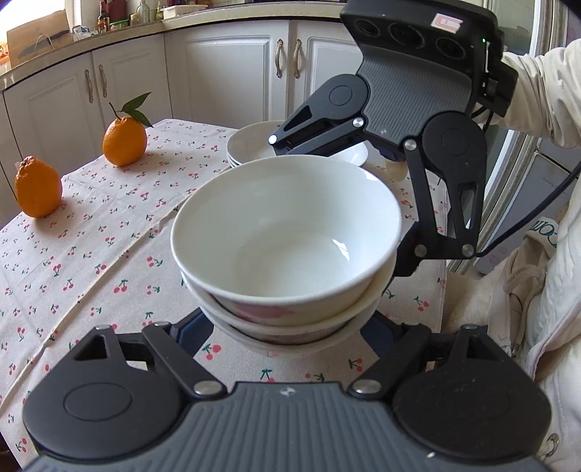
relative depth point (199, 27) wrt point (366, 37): 25.5 in
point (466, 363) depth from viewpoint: 2.4 in
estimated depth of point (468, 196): 5.0 in
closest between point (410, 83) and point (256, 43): point (410, 83)
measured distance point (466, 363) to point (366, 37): 7.1 in
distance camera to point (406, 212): 12.3 in
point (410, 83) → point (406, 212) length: 7.8 in
